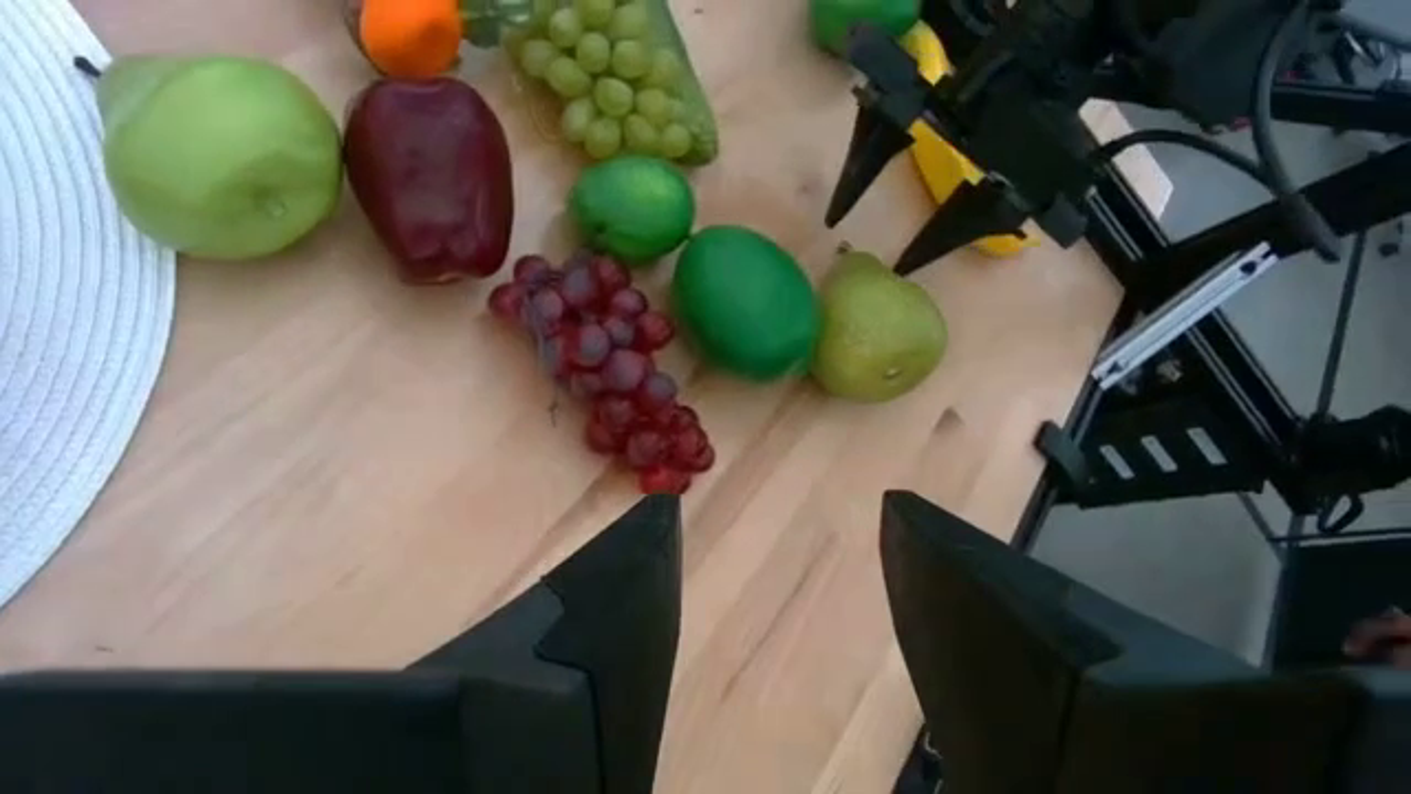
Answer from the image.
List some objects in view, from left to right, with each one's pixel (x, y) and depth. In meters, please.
- white round placemat: [87, 301]; 0.256 m
- green pear: [210, 157]; 0.235 m
- dark red apple: [426, 159]; 0.275 m
- red grape bunch: [594, 331]; 0.303 m
- green grape bunch: [620, 73]; 0.347 m
- green lime: [638, 210]; 0.336 m
- green lime: [746, 305]; 0.334 m
- green pear: [882, 336]; 0.367 m

